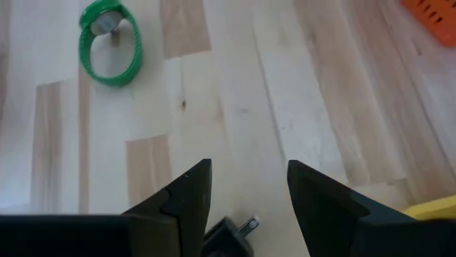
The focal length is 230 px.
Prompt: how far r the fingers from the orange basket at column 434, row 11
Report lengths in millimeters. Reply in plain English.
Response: Right now, the orange basket at column 434, row 11 is 218 millimeters from the gripper tips.

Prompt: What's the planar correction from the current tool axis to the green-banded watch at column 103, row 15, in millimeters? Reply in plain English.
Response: The alignment correction needed for the green-banded watch at column 103, row 15 in the gripper's frame is 122 millimeters to the left and 79 millimeters up.

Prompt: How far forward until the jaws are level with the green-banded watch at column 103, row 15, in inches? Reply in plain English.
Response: In the gripper's forward direction, the gap from the tips to the green-banded watch at column 103, row 15 measures 5.2 inches.

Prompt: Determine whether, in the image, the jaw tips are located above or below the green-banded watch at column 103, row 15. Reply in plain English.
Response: The jaw tips appear below the green-banded watch at column 103, row 15 in the image.

